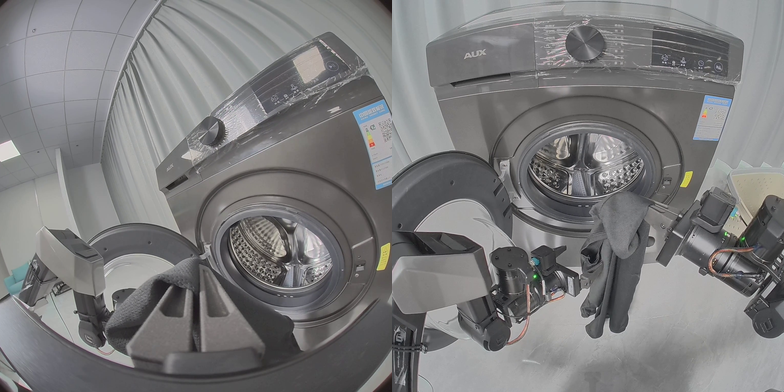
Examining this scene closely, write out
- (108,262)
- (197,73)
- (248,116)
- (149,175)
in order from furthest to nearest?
1. (149,175)
2. (197,73)
3. (108,262)
4. (248,116)

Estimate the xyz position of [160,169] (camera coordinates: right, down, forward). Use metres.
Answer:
(-0.121, -0.093, 0.446)

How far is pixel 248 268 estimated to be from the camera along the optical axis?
1.389 ft

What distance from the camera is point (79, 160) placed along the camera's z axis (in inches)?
118.93

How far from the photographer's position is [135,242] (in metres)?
0.337

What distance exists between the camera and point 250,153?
0.217 m

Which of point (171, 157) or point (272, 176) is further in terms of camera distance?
point (171, 157)

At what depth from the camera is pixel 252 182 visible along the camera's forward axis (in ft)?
0.790

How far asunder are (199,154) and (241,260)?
1.251 feet

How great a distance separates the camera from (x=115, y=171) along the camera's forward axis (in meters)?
2.639

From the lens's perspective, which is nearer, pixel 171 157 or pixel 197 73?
pixel 171 157

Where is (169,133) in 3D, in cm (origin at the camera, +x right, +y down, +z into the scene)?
(-22.8, -55.0, 109.0)

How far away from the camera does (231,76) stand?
621 millimetres

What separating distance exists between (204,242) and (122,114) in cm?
227.5

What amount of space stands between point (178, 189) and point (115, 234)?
0.225 meters

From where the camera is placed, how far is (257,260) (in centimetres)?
50.5

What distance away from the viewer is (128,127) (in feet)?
5.358

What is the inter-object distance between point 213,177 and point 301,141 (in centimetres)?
18.4

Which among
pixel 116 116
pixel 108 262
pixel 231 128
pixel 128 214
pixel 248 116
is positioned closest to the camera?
pixel 248 116

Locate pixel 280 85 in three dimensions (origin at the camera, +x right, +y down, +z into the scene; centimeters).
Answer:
(12.7, -16.5, 14.2)

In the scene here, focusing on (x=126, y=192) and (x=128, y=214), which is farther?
(x=128, y=214)

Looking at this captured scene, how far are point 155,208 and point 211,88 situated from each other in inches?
55.66

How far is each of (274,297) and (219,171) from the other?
0.405m
